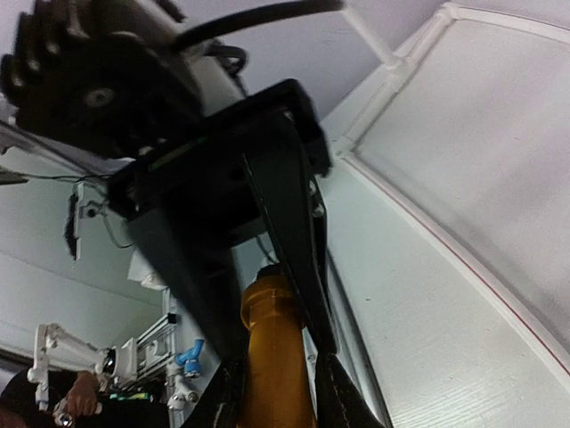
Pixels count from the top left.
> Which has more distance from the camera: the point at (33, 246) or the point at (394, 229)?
point at (33, 246)
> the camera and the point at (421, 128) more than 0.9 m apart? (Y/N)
N
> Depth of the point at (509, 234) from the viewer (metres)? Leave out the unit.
0.292
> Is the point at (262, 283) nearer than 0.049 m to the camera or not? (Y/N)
N
